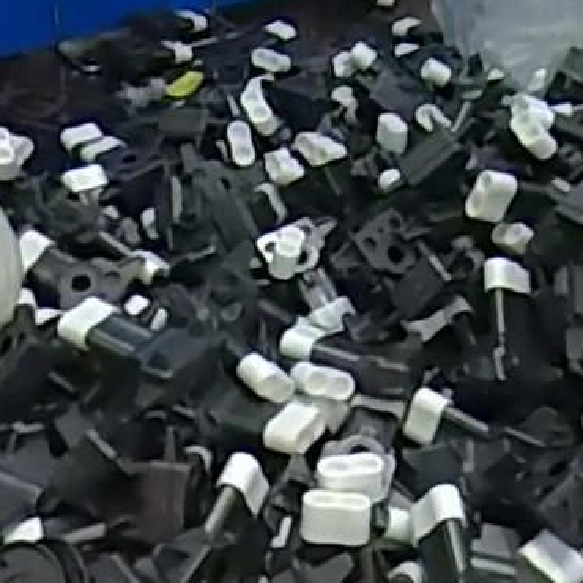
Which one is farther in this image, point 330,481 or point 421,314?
point 421,314

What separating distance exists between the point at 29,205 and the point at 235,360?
0.169 metres

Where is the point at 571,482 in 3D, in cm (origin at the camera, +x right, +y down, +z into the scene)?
(11.0, 7.5, 41.2)

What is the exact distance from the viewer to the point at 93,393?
48.4 cm

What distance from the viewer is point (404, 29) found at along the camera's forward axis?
34.68 inches

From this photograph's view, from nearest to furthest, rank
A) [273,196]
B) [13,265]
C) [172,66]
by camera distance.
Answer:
1. [13,265]
2. [273,196]
3. [172,66]

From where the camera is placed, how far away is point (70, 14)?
34.35 inches

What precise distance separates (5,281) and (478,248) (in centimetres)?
23.7

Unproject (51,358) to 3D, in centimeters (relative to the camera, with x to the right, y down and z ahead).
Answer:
(-10.7, 3.0, 47.9)

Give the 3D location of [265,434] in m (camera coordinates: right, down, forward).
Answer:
(-0.011, 0.060, 0.446)

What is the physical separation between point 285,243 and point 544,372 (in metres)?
0.142

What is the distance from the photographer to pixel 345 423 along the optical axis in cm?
49.0

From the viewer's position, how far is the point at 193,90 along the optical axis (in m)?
0.778

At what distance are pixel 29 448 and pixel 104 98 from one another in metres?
0.360

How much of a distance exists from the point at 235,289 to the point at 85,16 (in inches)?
17.93

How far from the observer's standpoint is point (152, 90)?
769mm

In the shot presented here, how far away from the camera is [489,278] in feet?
1.638

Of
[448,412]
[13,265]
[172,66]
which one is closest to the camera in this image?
[448,412]

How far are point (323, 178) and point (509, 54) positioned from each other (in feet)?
0.450

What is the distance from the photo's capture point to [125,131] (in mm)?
687

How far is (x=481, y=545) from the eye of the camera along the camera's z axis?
438mm

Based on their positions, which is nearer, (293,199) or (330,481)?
(330,481)

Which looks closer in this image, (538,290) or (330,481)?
(330,481)
